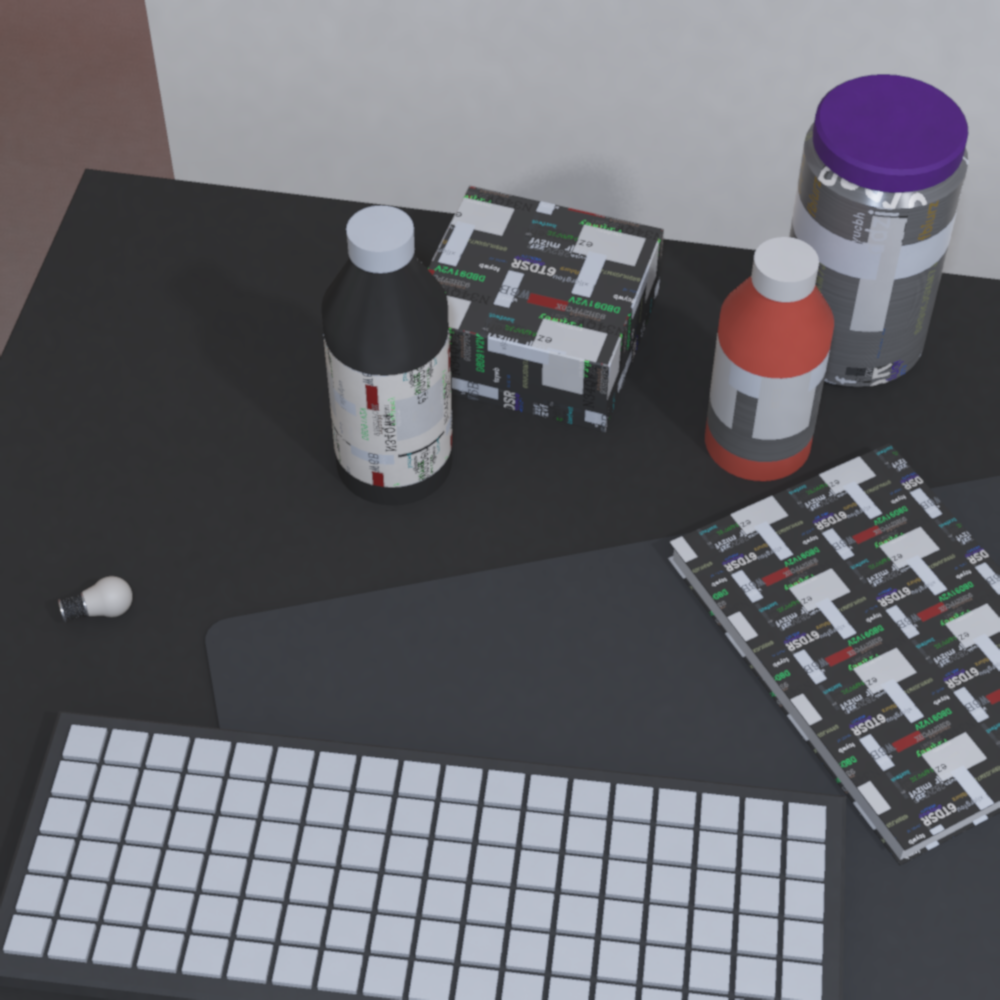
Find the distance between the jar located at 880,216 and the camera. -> 948 millimeters
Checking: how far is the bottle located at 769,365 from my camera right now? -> 943 millimeters
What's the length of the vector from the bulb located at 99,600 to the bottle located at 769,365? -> 338 millimeters
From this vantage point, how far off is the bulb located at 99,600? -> 942 millimeters
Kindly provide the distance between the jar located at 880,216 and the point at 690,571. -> 193 millimeters
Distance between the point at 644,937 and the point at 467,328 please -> 331 millimeters
